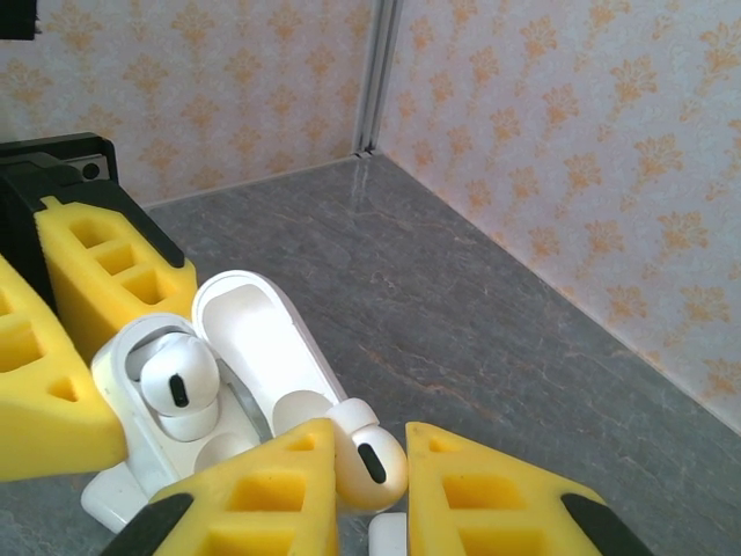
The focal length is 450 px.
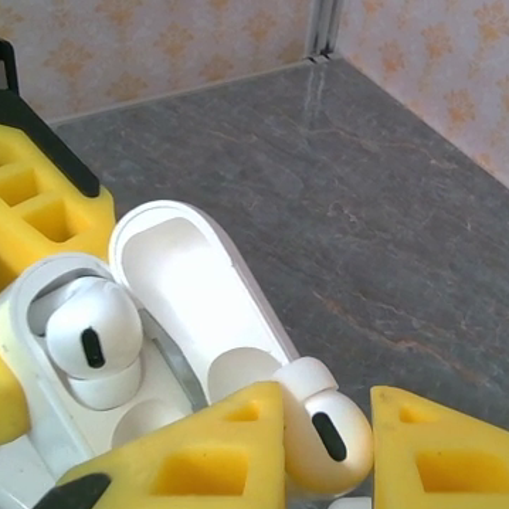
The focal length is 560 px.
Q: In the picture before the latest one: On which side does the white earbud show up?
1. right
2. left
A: 2. left
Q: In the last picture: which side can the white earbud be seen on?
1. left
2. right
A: 1. left
